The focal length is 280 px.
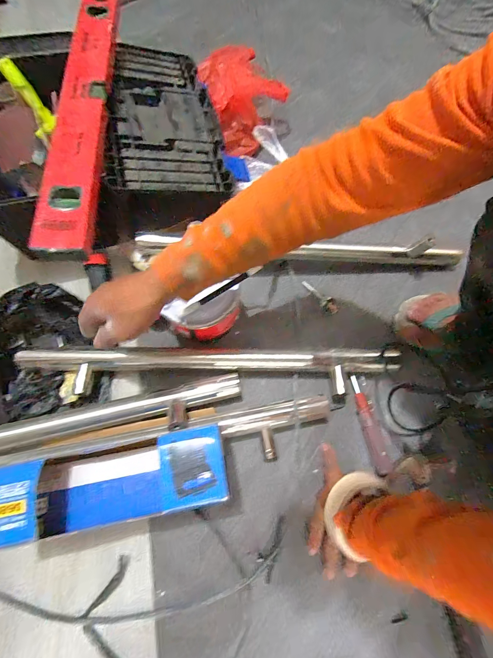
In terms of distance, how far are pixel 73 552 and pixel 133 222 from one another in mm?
491

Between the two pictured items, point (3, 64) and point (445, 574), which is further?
point (3, 64)

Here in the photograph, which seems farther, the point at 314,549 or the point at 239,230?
the point at 314,549

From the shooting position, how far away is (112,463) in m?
0.366

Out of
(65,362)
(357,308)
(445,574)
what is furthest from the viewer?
(357,308)

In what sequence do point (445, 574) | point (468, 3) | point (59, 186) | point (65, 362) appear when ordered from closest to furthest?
point (445, 574) < point (59, 186) < point (65, 362) < point (468, 3)

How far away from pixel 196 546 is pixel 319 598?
185mm

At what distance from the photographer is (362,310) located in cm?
51.6

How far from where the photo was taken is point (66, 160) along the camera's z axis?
394 millimetres

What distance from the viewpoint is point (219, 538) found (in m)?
0.383

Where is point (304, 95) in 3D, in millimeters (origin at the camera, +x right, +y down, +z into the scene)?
(146, -571, 703)

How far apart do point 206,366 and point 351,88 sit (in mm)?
822

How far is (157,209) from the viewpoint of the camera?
18.27 inches

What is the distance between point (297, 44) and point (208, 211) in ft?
2.047

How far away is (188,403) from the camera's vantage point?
425mm

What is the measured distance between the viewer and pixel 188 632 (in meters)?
0.346

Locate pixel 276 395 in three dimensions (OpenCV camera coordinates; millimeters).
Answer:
(51, 112, 460)

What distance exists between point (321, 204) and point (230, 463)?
0.378 meters

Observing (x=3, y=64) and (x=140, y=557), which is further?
(x=3, y=64)

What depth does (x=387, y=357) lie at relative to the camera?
17.76 inches

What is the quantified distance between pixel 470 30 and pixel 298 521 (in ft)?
4.895

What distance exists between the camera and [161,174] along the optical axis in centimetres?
46.1

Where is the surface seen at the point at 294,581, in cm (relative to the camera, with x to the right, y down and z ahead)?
(6.7, 35.0, 37.3)
